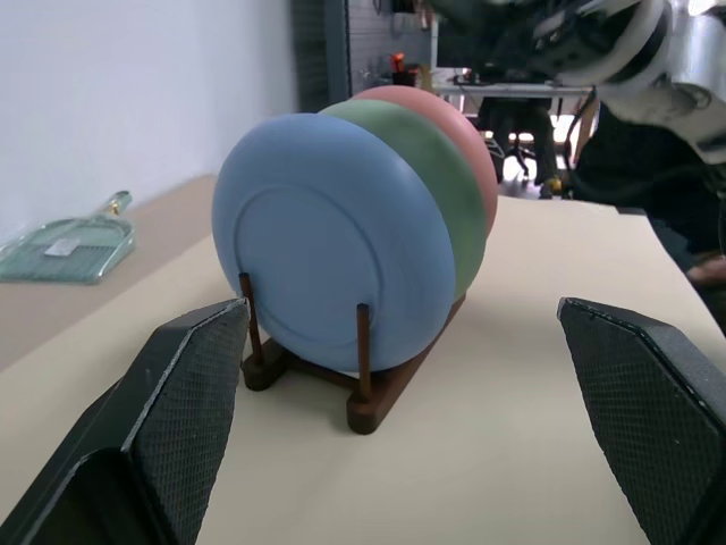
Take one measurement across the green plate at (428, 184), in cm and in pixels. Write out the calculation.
Actual size ≈ 14.3 cm
Endpoints: (367, 99), (482, 259)
Size in the image = √((482 - 367)² + (259 - 99)²) = 197 px
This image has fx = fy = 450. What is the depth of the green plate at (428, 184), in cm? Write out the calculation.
Distance from the camera = focal length × actual size / size in the image = 450 × 14.3 / 197 = 32.7 cm
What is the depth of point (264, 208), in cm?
28.7
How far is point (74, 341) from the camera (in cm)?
40.9
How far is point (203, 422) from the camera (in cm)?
7.5
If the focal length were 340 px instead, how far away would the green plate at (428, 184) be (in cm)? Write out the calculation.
Distance from the camera = focal length × actual size / size in the image = 340 × 14.3 / 197 = 24.7 cm
